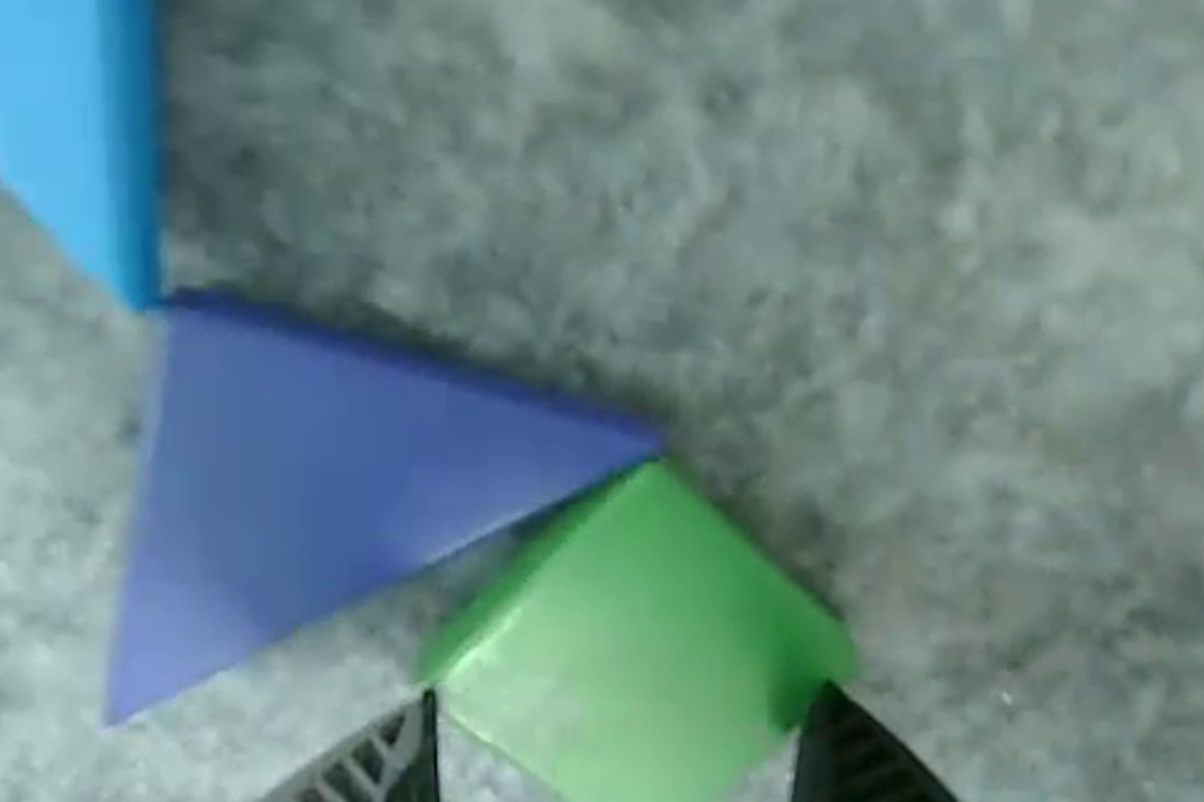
For the green square at (640, 653), the width is 3.4 cm.
